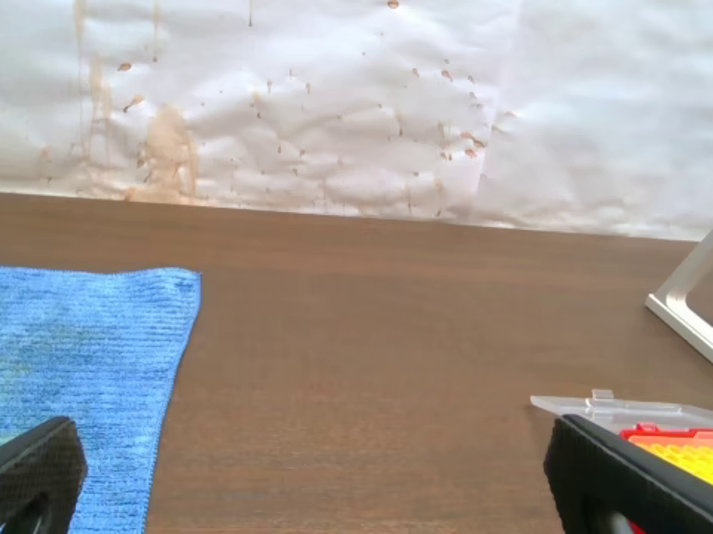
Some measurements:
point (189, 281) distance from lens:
42.1cm
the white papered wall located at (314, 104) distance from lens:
55.5cm
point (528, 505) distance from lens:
29.3cm
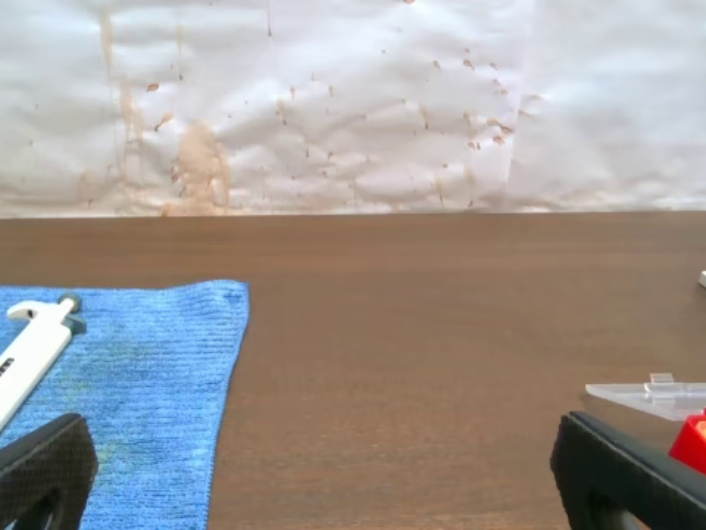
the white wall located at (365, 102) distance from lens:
56.2cm
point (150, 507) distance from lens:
25.1cm
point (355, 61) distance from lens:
54.1cm
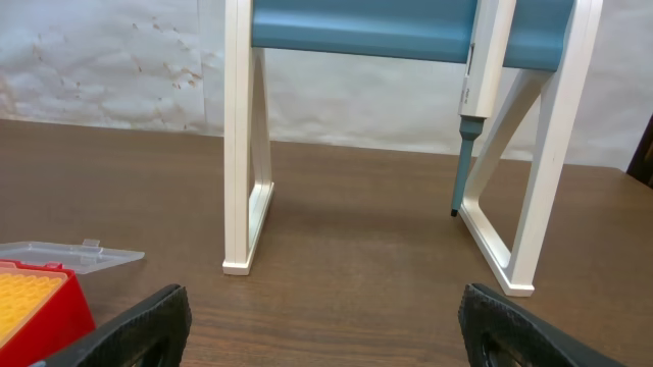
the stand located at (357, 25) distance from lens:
27.4cm
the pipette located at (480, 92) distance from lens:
26.3cm
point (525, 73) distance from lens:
31.1cm
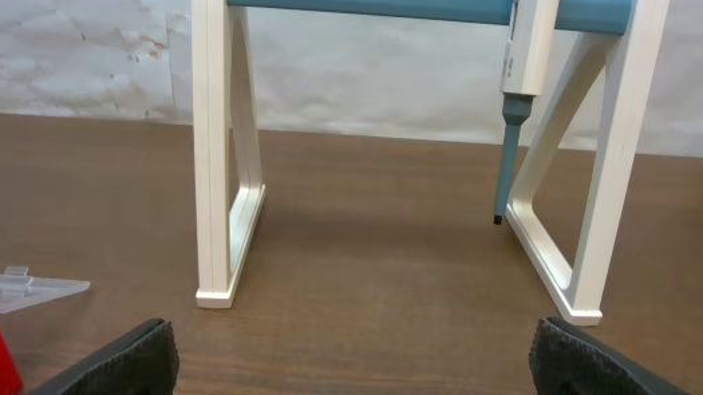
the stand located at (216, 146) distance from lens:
29.6cm
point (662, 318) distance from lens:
35.5cm
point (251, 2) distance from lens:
27.4cm
